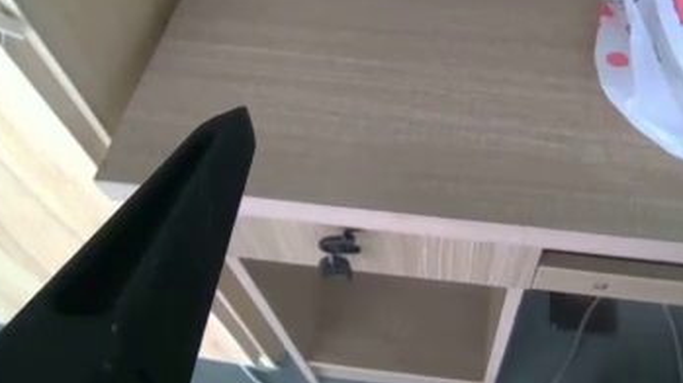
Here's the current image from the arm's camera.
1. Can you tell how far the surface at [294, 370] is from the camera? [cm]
approx. 110.8 centimetres
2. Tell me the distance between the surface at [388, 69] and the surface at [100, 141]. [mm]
approx. 226 millimetres
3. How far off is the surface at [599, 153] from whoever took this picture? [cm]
approx. 43.8 centimetres
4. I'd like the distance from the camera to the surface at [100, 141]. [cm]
approx. 52.6 centimetres
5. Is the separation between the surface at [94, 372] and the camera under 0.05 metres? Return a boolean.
false
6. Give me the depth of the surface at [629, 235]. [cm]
approx. 40.4 centimetres
